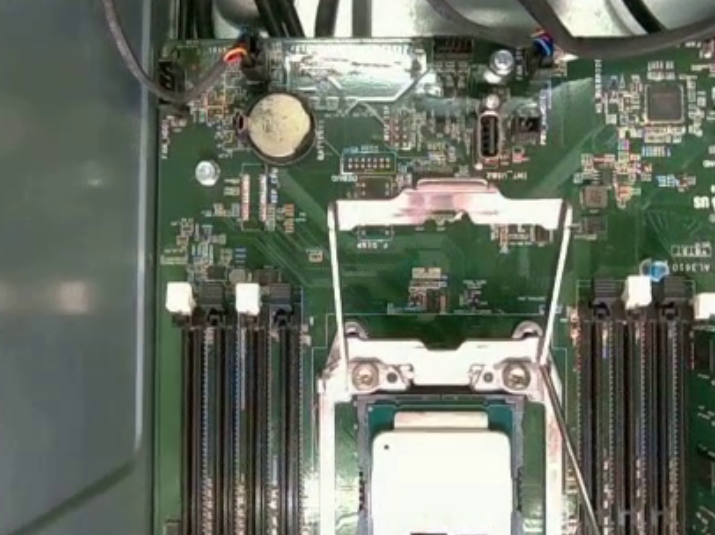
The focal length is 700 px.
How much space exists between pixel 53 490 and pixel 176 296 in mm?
62

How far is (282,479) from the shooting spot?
0.22 meters

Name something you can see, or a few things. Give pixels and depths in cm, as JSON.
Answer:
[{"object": "flat square cpu", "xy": [442, 484], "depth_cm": 20.9}, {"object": "green motherboard", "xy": [664, 189], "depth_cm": 21.6}]

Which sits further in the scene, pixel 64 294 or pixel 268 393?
pixel 268 393

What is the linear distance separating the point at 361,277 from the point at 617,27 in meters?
0.12

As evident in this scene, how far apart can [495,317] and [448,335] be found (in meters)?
0.02

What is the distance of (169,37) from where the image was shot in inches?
9.40

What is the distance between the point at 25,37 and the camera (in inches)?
6.19

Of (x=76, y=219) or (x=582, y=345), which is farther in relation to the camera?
(x=582, y=345)

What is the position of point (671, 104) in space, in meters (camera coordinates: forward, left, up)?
(0.217, -0.100, 0.052)

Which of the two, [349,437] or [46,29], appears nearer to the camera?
[46,29]

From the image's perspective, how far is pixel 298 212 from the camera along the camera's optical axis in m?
0.22

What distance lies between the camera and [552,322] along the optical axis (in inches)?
8.35

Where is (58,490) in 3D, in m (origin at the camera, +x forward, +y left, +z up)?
(0.170, 0.072, -0.054)

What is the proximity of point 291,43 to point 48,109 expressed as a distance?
86 millimetres

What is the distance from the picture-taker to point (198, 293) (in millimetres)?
222

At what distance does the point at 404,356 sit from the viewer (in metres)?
0.21

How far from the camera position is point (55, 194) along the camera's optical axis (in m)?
0.17
